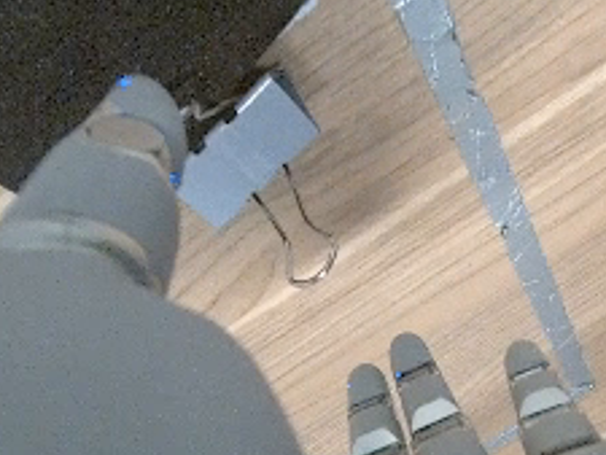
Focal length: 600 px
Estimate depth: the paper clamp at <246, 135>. Maybe 21.5 cm.
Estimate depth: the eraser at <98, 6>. Maybe 18.8 cm.
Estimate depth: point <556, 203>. Maybe 30.4 cm.
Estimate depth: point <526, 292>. Maybe 34.0 cm.
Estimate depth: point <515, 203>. Maybe 29.8 cm.
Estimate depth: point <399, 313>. Maybe 32.7 cm.
